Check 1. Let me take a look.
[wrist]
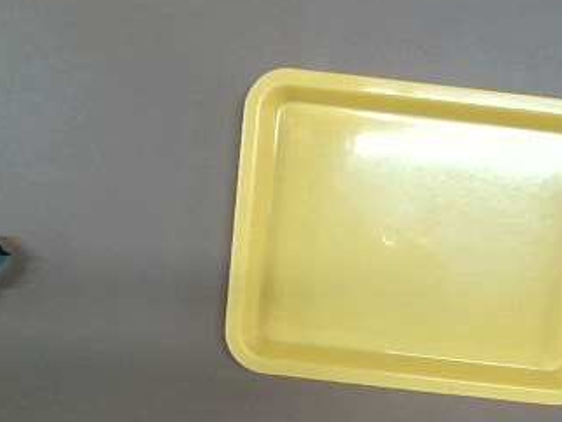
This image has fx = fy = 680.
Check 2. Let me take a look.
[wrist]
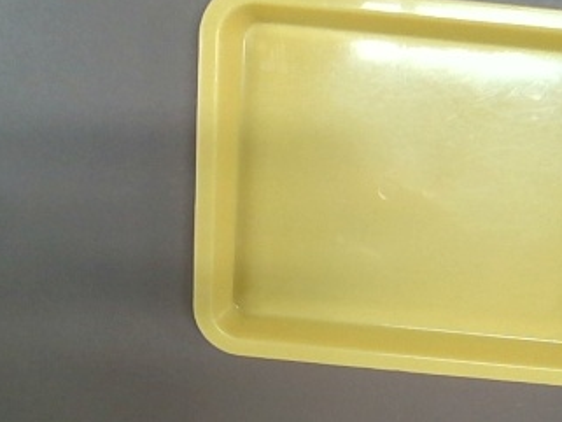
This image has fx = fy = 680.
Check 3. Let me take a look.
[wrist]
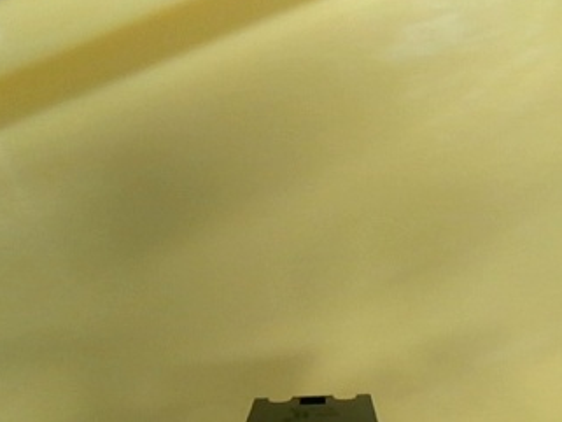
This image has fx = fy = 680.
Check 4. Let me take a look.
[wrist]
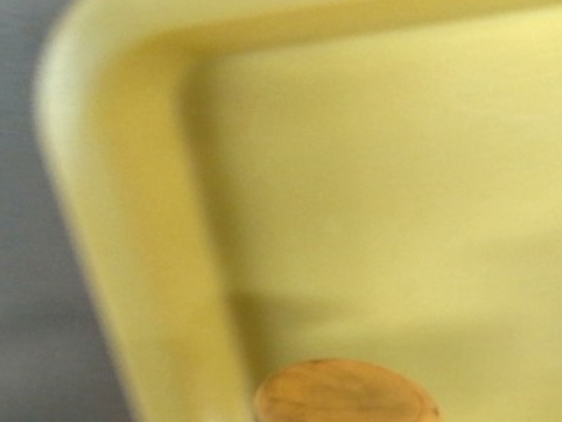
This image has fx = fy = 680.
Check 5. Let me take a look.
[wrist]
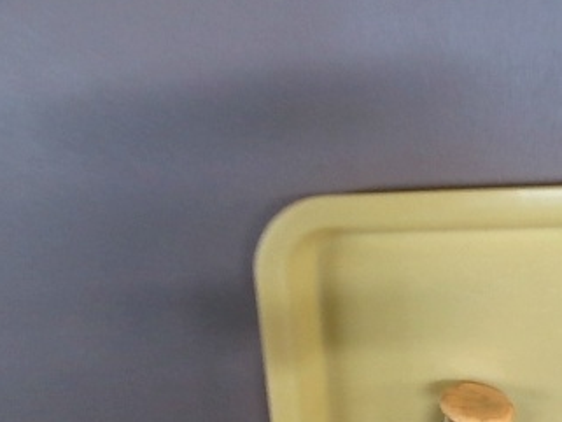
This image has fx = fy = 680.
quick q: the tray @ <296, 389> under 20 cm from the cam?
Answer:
no
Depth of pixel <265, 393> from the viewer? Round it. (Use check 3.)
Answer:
about 21 cm
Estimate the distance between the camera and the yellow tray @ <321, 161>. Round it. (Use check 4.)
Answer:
about 19 cm
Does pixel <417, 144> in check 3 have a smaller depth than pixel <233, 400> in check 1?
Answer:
yes
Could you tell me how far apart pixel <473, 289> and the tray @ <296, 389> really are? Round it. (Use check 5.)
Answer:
about 10 cm
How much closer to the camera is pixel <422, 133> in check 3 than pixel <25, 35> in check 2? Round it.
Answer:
33 cm
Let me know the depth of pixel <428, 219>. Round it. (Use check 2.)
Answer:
about 50 cm
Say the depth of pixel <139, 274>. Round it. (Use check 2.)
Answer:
about 54 cm
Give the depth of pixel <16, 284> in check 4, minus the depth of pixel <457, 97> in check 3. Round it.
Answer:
3 cm
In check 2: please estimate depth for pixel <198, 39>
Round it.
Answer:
about 50 cm
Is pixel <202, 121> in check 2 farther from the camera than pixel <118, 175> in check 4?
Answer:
yes
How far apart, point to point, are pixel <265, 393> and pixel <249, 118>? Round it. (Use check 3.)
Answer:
about 9 cm
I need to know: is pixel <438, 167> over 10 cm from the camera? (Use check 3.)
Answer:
yes
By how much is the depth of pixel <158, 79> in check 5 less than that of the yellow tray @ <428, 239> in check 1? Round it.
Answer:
26 cm
